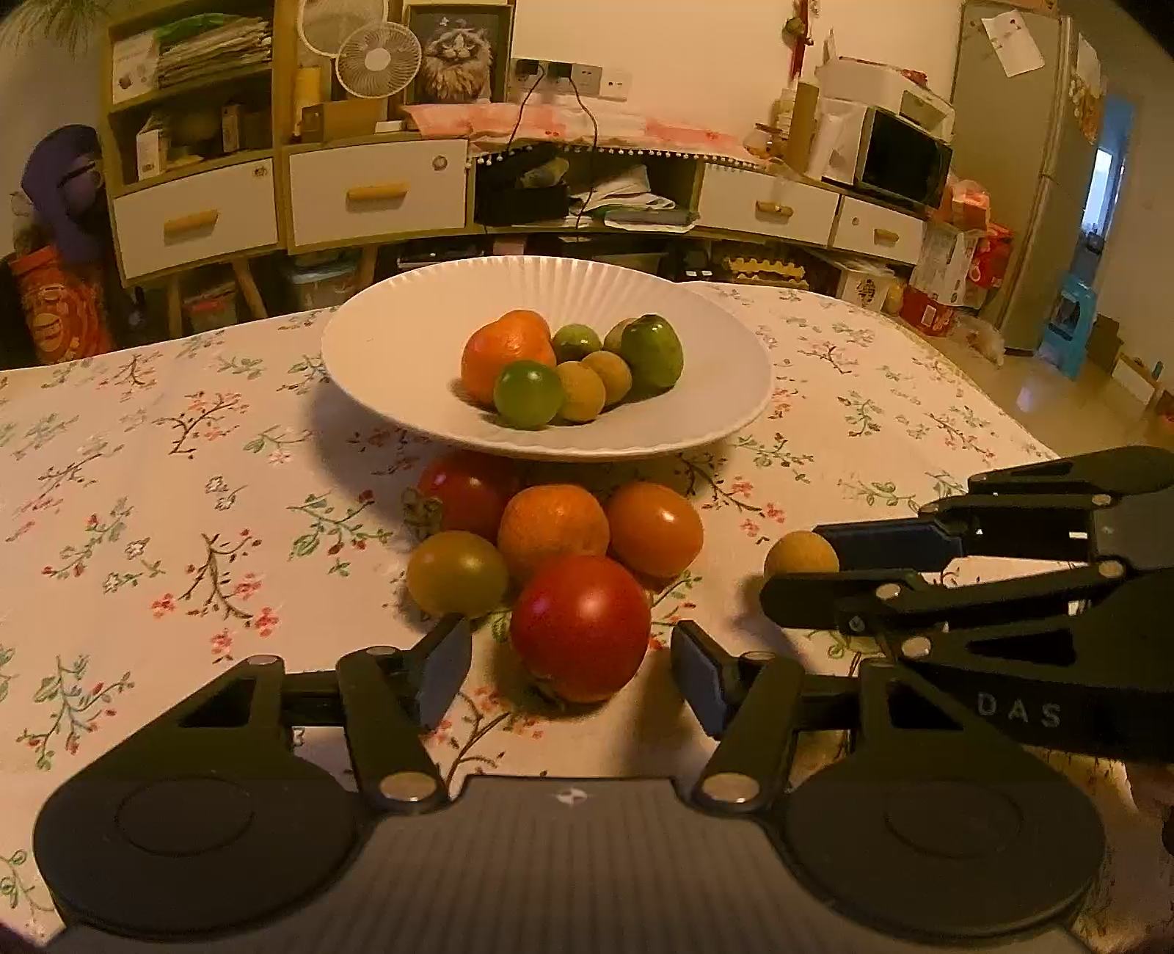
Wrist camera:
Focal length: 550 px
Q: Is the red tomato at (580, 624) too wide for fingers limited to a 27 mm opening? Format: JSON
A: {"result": true}
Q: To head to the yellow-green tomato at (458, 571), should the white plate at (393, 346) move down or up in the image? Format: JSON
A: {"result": "down"}
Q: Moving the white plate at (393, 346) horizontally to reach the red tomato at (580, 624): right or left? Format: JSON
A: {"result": "right"}
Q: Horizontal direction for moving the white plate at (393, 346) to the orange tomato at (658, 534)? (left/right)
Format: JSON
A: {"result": "right"}
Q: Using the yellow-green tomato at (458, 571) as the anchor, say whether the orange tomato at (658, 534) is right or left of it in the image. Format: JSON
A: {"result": "right"}
